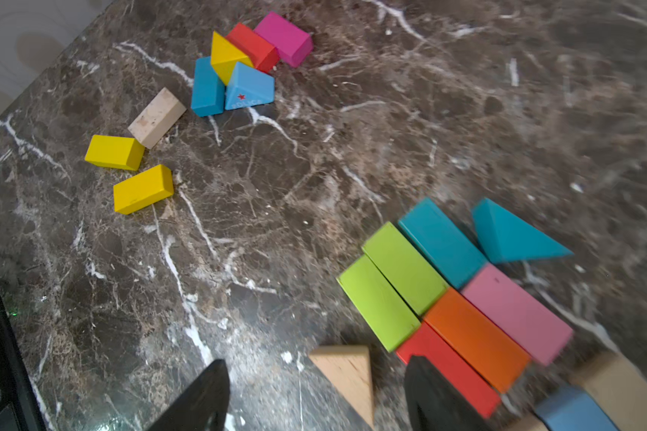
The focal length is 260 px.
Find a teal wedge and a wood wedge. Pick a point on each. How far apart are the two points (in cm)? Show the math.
Teal wedge: pixel (507, 236), depth ≈ 16.6 cm
Wood wedge: pixel (346, 373), depth ≈ 16.8 cm
Offset across the image ≈ 13.4 cm
Depth offset = 16.8 − 16.6 = 0.2 cm
Distance = √(offset across the image² + depth offset²) = √(13.4² + 0.2²) = 13.4 cm
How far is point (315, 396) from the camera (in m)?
0.196
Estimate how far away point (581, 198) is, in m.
0.188
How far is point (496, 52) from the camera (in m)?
0.227
